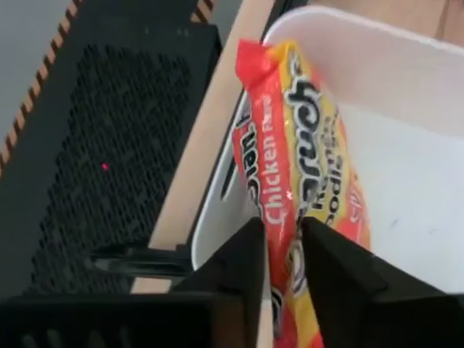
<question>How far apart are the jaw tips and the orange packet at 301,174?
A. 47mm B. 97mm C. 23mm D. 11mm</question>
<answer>C.</answer>
